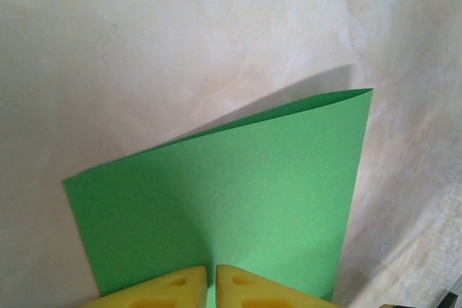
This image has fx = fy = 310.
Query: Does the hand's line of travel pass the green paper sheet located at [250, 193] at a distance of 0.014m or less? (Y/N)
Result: N
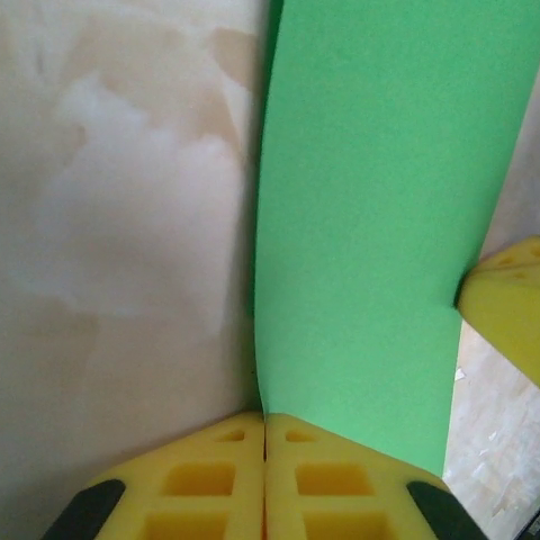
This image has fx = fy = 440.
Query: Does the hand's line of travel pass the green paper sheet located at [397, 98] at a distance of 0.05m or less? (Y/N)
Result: N
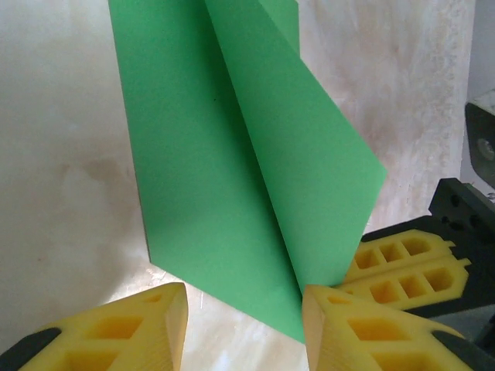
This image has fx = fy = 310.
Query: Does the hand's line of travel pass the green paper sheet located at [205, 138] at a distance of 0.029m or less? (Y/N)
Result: N
